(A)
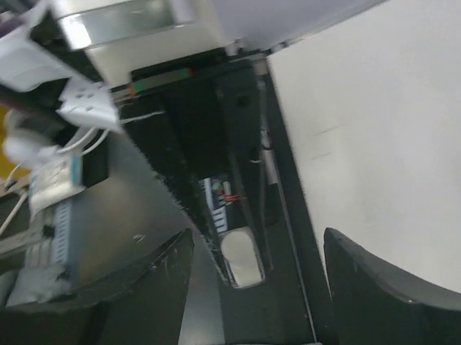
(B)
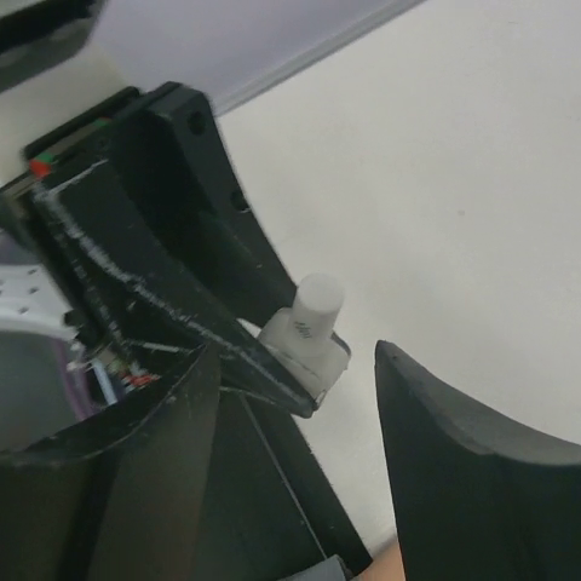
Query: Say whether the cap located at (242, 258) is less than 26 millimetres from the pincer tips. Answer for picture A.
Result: no
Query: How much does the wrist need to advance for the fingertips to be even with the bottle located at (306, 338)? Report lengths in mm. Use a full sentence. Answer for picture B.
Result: The approach depth from the fingertips to the bottle located at (306, 338) is about 16 millimetres.
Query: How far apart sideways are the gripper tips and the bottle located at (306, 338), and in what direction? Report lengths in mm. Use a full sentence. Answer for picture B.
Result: The TCP must translate sideways to align with the bottle located at (306, 338), by 3 millimetres to the right.
